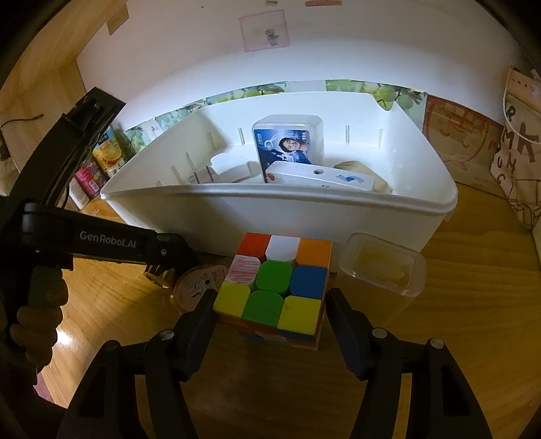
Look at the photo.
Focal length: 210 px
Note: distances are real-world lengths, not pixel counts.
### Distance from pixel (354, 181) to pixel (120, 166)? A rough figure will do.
585 mm.

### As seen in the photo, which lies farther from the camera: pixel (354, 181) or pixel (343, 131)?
Pixel (343, 131).

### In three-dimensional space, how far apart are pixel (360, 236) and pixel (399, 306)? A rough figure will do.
45 mm.

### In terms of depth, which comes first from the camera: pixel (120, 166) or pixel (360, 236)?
Pixel (360, 236).

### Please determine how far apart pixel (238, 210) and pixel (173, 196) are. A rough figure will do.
46 mm.

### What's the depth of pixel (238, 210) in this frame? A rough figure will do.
122 mm.

